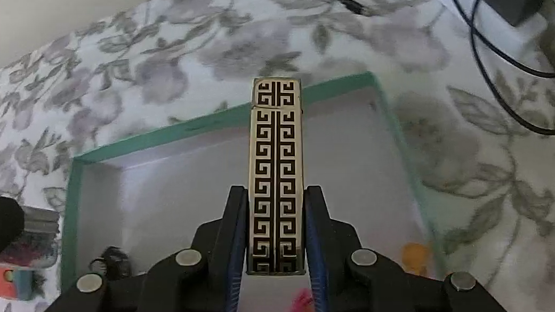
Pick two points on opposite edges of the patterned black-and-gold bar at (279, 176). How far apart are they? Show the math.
True size ≈ 2.0 cm
Edge pixels: (249, 176), (302, 176)
Size in pixels = 302 - 249 = 53 px
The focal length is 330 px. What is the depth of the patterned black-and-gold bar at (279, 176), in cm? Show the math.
Depth = focal length × true size / size in pixels = 330 × 2.0 / 53 = 12.5 cm
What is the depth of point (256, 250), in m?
0.107
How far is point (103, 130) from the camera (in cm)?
27.4
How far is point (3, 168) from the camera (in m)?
0.290
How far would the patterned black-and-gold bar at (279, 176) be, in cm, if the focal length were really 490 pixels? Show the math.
Depth = focal length × true size / size in pixels = 490 × 2.0 / 53 = 18.5 cm
